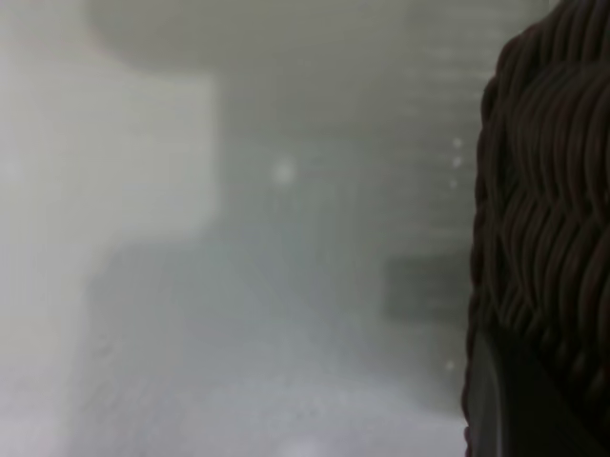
From the lens, the point at [107, 417] is about 0.177 meters away.
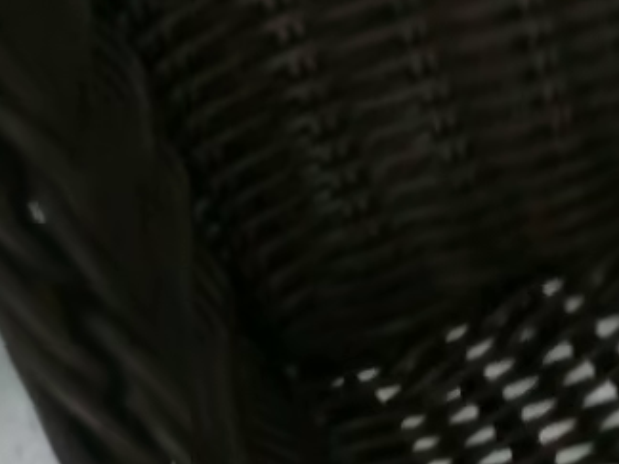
From the lens, the point at [224, 132] is about 0.173 meters away.
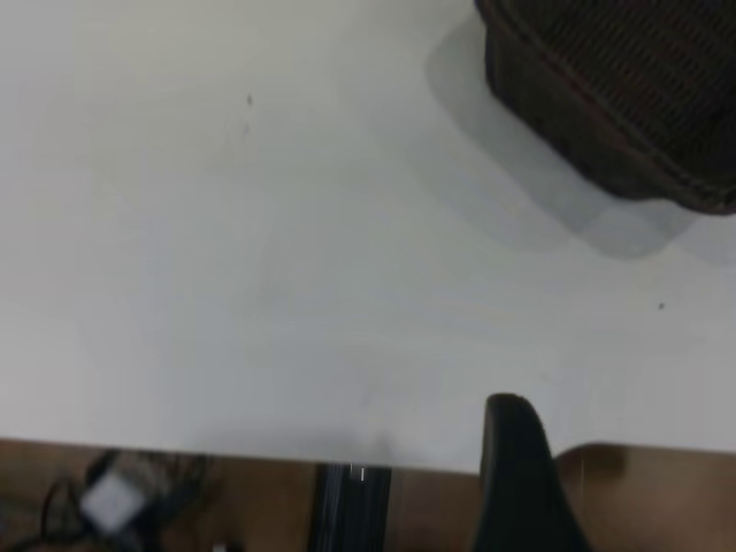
From the lens, the point at [129, 173] is about 0.446 meters away.
